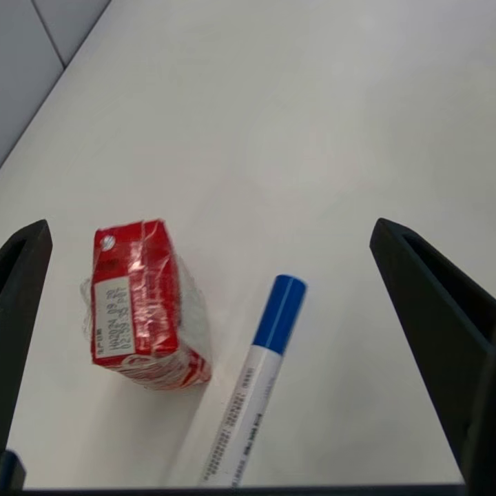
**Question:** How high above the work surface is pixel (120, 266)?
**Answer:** 87mm

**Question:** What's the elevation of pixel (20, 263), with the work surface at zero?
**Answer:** 138mm

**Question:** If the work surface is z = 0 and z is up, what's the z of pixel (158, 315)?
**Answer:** 86mm

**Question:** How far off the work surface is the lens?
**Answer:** 229mm

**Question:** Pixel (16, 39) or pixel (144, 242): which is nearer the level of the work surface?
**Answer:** pixel (16, 39)

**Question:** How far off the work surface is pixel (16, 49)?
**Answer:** 39mm

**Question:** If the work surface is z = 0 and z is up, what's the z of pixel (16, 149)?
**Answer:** 0mm

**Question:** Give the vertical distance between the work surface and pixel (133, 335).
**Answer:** 86mm

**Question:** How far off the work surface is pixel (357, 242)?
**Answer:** 0mm

